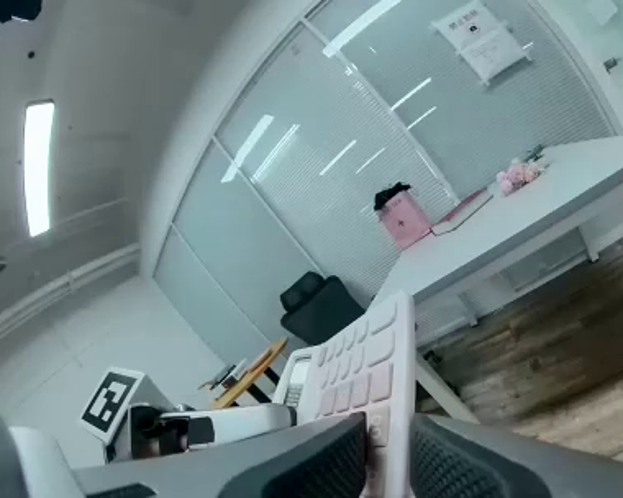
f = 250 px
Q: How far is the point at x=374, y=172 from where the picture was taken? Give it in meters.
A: 1.58 meters
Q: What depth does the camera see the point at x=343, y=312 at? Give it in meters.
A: 1.72 meters
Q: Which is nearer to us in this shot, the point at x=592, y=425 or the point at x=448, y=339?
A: The point at x=592, y=425
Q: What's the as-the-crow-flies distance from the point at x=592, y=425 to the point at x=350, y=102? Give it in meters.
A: 2.07 meters
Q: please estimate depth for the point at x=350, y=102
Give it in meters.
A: 1.53 meters
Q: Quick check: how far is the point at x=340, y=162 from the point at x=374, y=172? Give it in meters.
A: 0.25 meters
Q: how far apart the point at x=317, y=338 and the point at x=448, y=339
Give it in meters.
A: 0.96 meters
